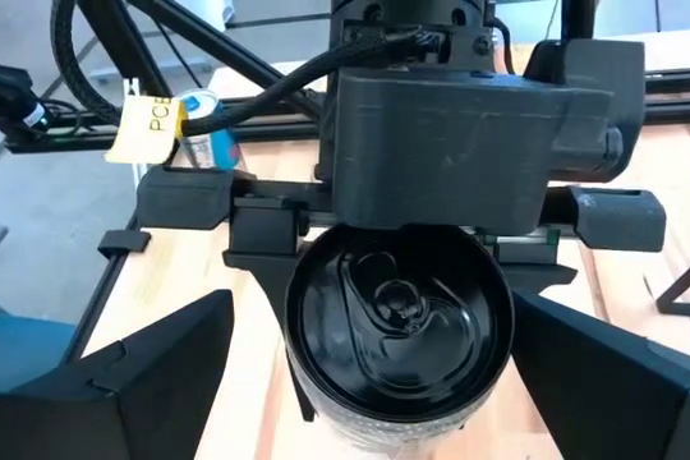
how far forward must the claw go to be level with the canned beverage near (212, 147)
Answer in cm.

30.7 centimetres.

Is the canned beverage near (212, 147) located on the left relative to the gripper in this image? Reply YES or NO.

YES.

